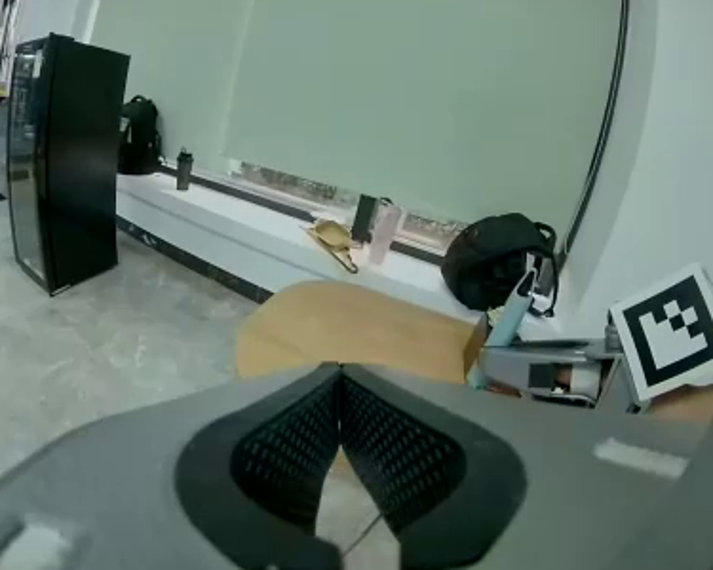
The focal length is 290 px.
- Compute the depth of the spot at 168,84 in camera coordinates.
- 1215mm
- the spot at 173,189 or the spot at 398,325 nearer to camera
- The spot at 398,325
- Checking: how far is the spot at 280,274 from my camera right now?
- 1245mm
- Please compare the spot at 149,388 and the spot at 424,171 and say which is nearer to the camera.
- The spot at 149,388
- Checking: how far is the spot at 211,88 from my camera right now?
- 1167mm
